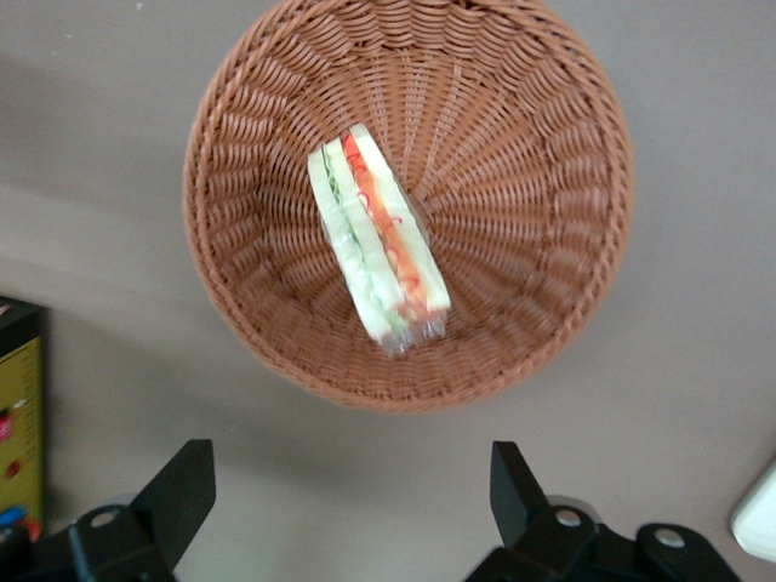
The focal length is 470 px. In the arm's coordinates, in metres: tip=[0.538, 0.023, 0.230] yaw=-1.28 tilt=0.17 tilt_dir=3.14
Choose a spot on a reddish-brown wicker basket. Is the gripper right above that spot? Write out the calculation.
Reddish-brown wicker basket: pixel (546, 144)
Spot straight below the gripper: (376, 338)
Error right in the image ~ 0.112 m
Error up in the image ~ 0.097 m
Image right, in the arm's axes = (cos(yaw), sin(yaw)) = (cos(-1.28), sin(-1.28)) = (0.287, -0.958)
Image up, in the arm's axes = (-sin(yaw), cos(yaw)) = (0.958, 0.287)
Move = error right * image right + error up * image up = 0.112 * (0.287, -0.958) + 0.097 * (0.958, 0.287) = (0.125, -0.079) m
New position = tip + move = (0.538, 0.023) + (0.125, -0.079) = (0.663, -0.056) m
Length of the move = sqrt(0.125**2 + (-0.079)**2) = 0.148 m
Lined up (within 0.02 m)? 0.148 >= 0.02, so no
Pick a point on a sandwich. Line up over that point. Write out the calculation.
Sandwich: pixel (378, 255)
Spot straight below the gripper: (376, 338)
Error right in the image ~ 0.000 m
Error up in the image ~ 0.040 m
Image right, in the arm's axes = (cos(yaw), sin(yaw)) = (cos(-1.28), sin(-1.28)) = (0.287, -0.958)
Image up, in the arm's axes = (-sin(yaw), cos(yaw)) = (0.958, 0.287)
Move = error right * image right + error up * image up = 0.000 * (0.287, -0.958) + 0.040 * (0.958, 0.287) = (0.038, 0.011) m
New position = tip + move = (0.538, 0.023) + (0.038, 0.011) = (0.576, 0.034) m
Length of the move = sqrt(0.038**2 + 0.011**2) = 0.040 m
Lined up to begin with (within 0.02 m)? 0.040 >= 0.02, so no
